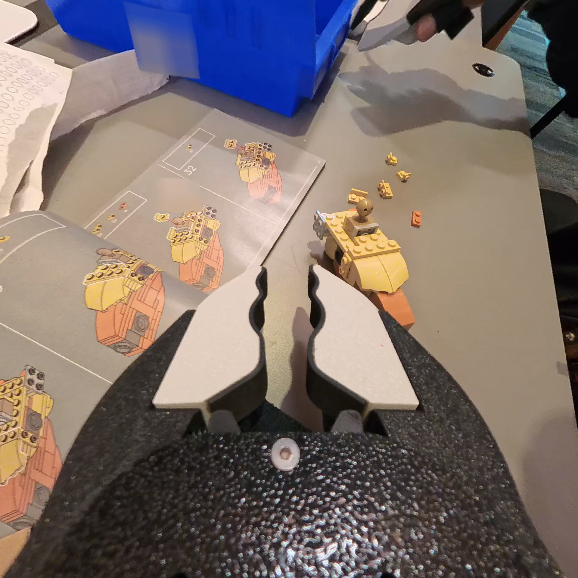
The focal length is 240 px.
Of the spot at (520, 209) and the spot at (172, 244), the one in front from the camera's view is the spot at (172, 244).
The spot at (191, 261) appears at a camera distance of 0.176 metres.
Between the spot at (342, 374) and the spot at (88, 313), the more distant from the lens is the spot at (88, 313).
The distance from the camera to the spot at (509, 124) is 0.318 metres.
